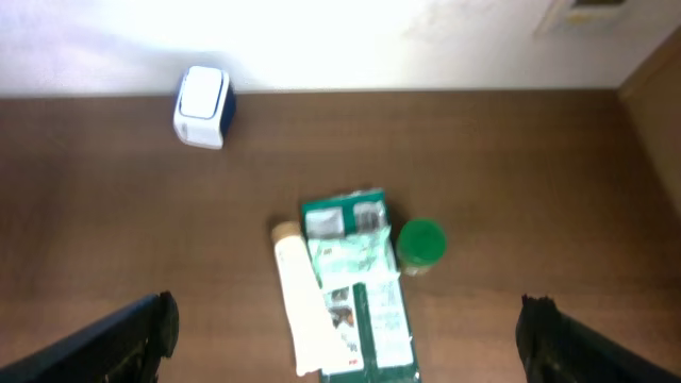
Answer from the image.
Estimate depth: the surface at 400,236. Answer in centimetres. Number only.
49.0
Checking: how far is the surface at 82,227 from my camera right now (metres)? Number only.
0.598
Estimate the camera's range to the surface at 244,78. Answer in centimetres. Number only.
70.5
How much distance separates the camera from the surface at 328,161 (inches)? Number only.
25.8
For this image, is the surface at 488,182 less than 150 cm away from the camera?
Yes.
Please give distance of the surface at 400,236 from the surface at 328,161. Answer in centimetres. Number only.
23.0
